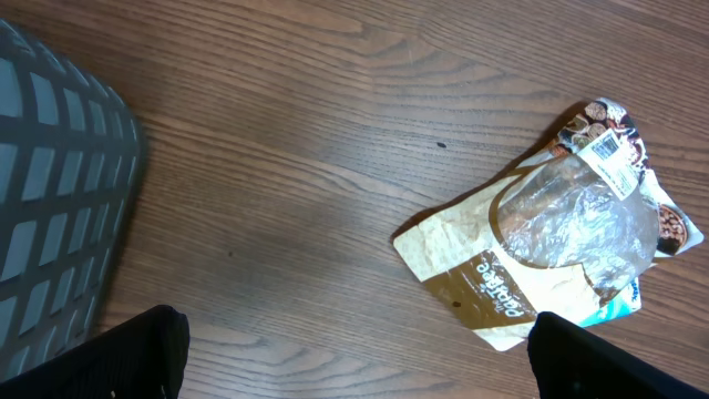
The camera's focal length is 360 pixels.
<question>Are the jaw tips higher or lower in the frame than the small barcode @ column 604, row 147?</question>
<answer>Lower</answer>
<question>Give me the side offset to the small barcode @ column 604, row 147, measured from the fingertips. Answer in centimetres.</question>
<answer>Right 20.0 centimetres</answer>
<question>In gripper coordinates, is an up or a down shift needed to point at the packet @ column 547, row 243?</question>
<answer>Down</answer>
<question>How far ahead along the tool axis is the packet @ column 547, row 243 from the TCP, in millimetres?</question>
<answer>About 166 millimetres</answer>
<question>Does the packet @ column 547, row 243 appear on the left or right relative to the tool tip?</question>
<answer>Right</answer>
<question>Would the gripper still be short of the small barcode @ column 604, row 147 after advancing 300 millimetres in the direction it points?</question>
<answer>Nope</answer>
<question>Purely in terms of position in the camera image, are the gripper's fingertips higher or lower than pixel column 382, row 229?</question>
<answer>Lower</answer>
